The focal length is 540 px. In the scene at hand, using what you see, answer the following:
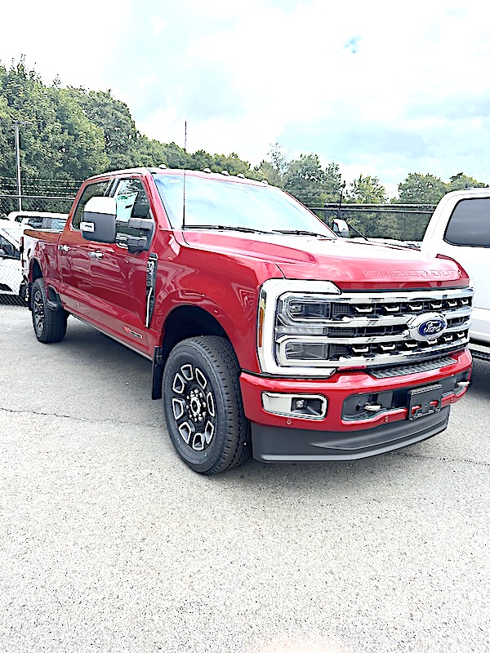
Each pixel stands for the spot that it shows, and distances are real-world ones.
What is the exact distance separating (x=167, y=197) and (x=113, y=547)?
8.48ft

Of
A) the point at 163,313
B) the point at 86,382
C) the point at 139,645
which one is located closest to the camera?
the point at 139,645

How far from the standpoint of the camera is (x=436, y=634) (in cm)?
219

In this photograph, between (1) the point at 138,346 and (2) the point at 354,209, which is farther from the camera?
(2) the point at 354,209

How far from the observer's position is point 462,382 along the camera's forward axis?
141 inches

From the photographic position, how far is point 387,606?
2.34m

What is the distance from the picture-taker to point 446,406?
351cm

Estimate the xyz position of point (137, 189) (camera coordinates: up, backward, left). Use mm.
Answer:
(1157, -4543, 908)

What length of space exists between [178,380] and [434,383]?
164 cm

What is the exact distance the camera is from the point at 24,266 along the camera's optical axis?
23.9 feet

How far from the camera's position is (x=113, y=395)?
497 cm

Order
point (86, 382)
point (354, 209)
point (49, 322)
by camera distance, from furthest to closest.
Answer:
1. point (354, 209)
2. point (49, 322)
3. point (86, 382)

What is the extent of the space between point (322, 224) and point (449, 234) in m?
1.55

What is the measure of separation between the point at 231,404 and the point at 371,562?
3.60ft

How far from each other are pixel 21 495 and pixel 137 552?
3.02 ft

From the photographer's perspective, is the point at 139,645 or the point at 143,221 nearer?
the point at 139,645

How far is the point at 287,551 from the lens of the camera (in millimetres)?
2717

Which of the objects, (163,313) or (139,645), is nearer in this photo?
(139,645)

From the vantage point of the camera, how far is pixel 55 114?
57.9 metres

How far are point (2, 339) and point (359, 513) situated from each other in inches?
224

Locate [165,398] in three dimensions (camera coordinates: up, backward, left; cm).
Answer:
(-50, -373, 55)

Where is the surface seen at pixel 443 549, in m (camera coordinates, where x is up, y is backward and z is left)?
(-1.16, -2.78, -1.03)

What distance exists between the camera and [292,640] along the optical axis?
2.12 meters
